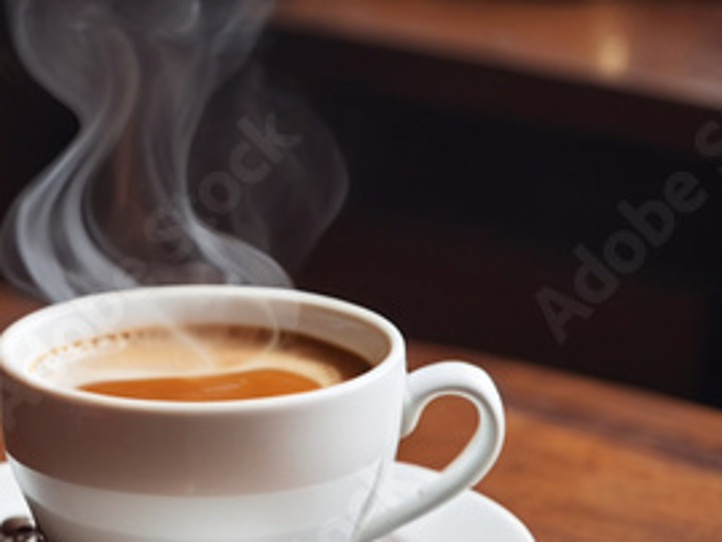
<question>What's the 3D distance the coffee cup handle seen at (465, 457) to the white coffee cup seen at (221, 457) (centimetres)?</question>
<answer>A straight line from the coffee cup handle seen at (465, 457) to the white coffee cup seen at (221, 457) would be 6.3 cm long.</answer>
